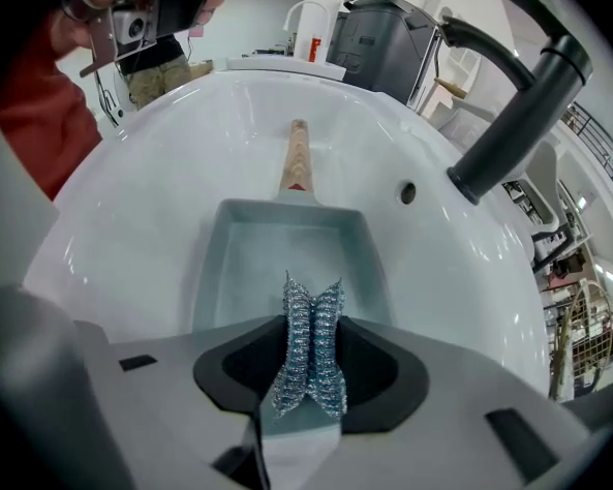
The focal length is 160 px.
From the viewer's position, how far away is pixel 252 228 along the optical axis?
18.1 centimetres

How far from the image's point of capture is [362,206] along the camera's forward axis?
18.8 centimetres

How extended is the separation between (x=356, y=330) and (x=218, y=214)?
0.172 metres

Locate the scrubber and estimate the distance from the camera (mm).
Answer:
(311, 357), 89 mm

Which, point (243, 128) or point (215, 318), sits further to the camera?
point (243, 128)

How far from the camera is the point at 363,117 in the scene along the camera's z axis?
0.611 feet

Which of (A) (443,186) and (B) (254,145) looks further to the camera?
(B) (254,145)

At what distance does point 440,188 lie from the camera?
102 millimetres

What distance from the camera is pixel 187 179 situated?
0.168m

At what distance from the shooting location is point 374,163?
0.169m

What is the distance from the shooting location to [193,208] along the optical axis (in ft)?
0.550

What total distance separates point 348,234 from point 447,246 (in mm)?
117

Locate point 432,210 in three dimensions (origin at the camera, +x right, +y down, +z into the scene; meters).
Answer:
(0.102, -0.028, 0.103)

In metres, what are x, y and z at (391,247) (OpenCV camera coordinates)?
(0.084, 0.003, 0.143)

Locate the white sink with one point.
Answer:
[140,185]

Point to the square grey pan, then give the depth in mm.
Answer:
(258,253), 171 mm

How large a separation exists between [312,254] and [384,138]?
0.168 meters

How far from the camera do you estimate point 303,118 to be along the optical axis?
9.31 inches

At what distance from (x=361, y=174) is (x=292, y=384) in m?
0.231
